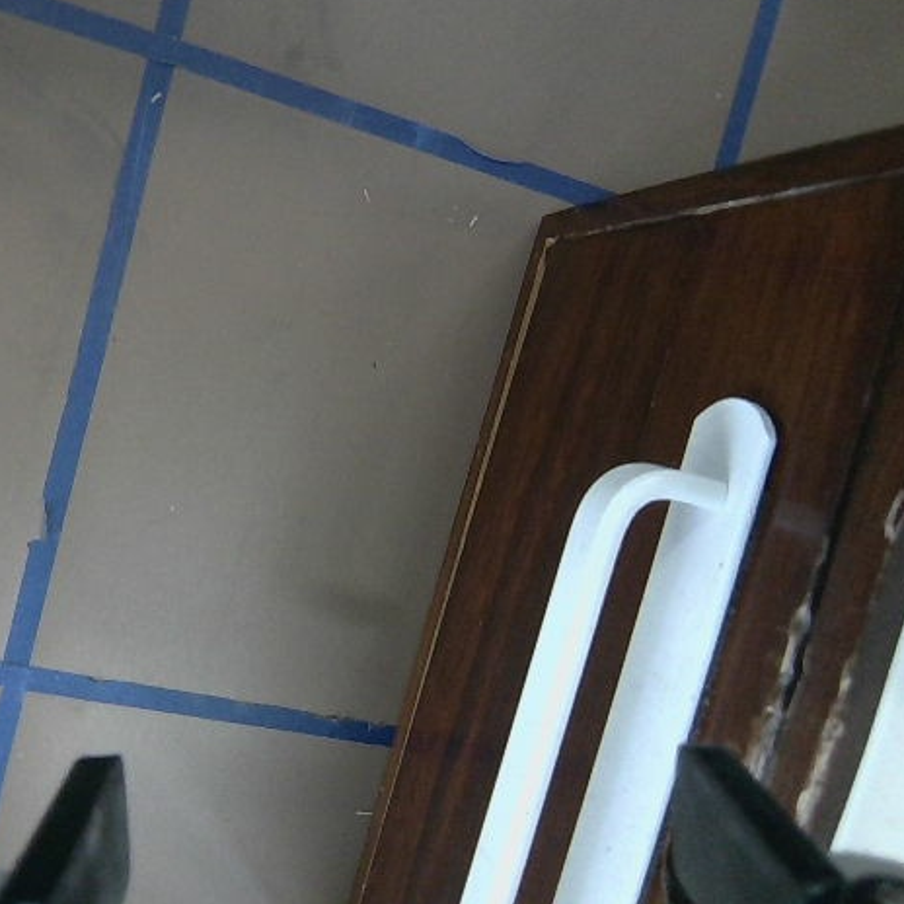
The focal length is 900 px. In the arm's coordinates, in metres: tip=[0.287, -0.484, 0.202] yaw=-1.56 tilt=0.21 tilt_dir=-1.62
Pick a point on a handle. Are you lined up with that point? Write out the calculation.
Handle: at (715, 488)
Going straight down, the gripper lands at: (250, 532)
Error right in the image: about 0.092 m
Error up in the image: about 0.039 m
Image right, in the arm's axes = (cos(yaw), sin(yaw)) = (cos(-1.56), sin(-1.56)) = (0.011, -1.000)
Image up, in the arm's axes = (-sin(yaw), cos(yaw)) = (1.000, 0.011)
Move = error right * image right + error up * image up = 0.092 * (0.011, -1.000) + 0.039 * (1.000, 0.011) = (0.040, -0.092) m
Target = tip + move = (0.287, -0.484) + (0.040, -0.092) = (0.327, -0.576) m
Distance to move = sqrt(0.040^2 + (-0.092)^2) = 0.100 m
Lined up (within 0.02 m)? 0.100 >= 0.02, so no
